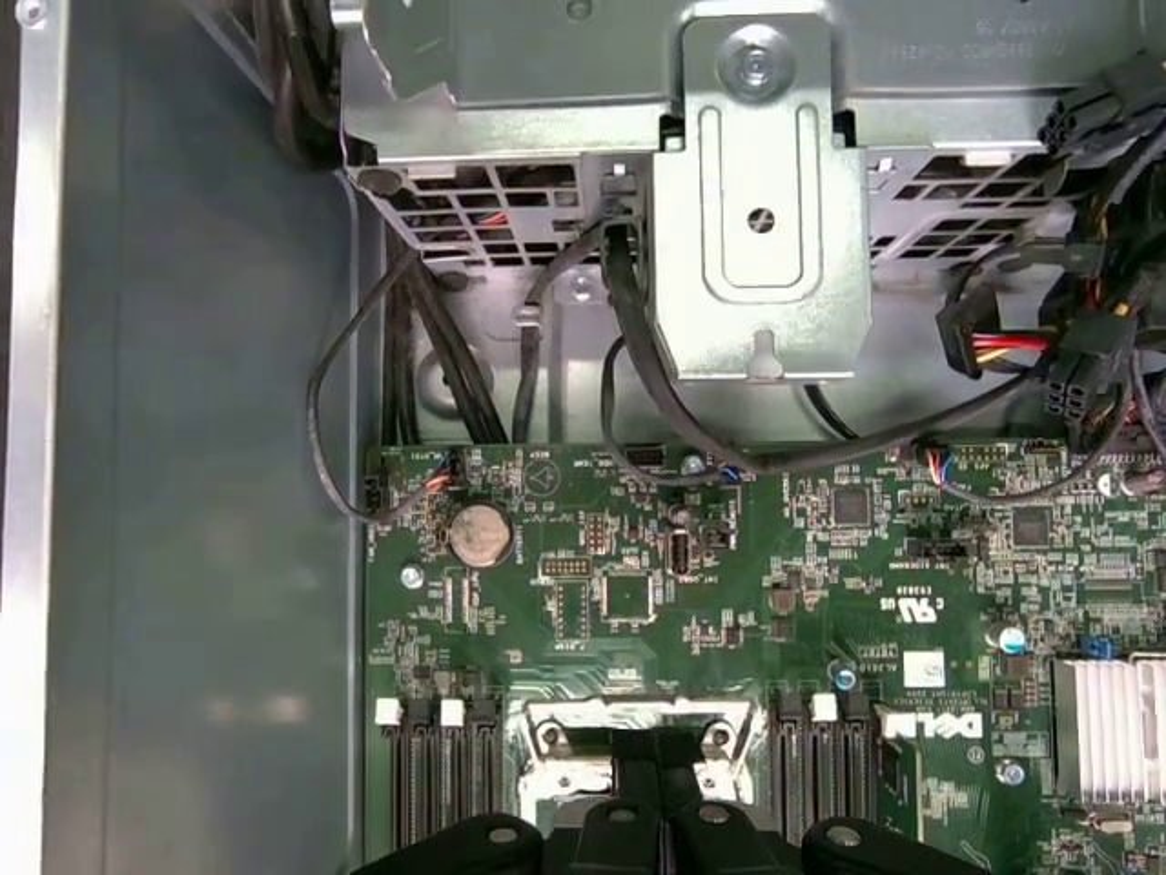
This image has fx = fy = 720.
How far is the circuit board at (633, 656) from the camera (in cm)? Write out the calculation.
Physical size: about 23.0 cm
Edge pixels: (366, 652), (1076, 664)
Apparent size = sqrt((1076 - 366)^2 + (664 - 652)^2) = 710 px
Depth = focal length * physical size / apparent size = 720 * 23.0 / 710 = 23.3 cm
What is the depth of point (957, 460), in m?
0.237
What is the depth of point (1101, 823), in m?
0.227
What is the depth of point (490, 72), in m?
0.167
